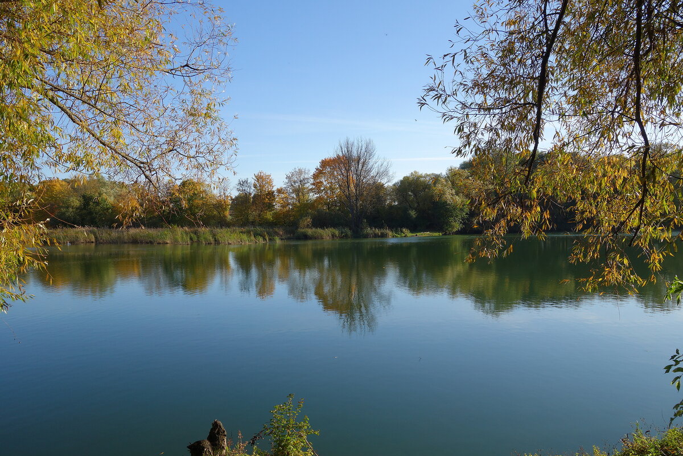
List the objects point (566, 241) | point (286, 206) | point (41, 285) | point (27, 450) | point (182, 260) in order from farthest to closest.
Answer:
point (286, 206) → point (566, 241) → point (182, 260) → point (41, 285) → point (27, 450)

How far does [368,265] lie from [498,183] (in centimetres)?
1284

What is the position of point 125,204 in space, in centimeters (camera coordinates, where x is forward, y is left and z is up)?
(539, 267, 29)

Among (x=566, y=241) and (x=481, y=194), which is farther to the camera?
(x=566, y=241)

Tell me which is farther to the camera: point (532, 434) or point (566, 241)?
point (566, 241)

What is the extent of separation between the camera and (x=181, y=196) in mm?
5441

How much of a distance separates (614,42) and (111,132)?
205 inches

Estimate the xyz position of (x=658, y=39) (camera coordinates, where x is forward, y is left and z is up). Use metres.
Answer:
(3.44, -2.50, 1.48)

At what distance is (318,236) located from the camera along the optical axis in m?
34.2

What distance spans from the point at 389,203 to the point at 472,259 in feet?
123

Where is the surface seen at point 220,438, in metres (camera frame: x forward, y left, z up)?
(3.36, 0.93, -1.62)

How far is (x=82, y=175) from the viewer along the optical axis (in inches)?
195

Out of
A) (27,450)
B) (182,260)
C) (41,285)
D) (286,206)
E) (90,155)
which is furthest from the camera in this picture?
(286,206)

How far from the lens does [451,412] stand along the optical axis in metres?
4.43

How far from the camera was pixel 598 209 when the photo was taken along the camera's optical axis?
4.31 metres

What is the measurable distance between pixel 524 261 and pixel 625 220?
14275mm

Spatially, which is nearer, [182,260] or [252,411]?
[252,411]

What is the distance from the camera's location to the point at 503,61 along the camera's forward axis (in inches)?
170

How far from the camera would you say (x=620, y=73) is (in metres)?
4.08

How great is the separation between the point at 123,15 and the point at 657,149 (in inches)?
218

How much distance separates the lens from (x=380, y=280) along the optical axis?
524 inches

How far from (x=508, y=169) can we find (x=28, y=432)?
5.35 m

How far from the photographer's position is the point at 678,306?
889 cm
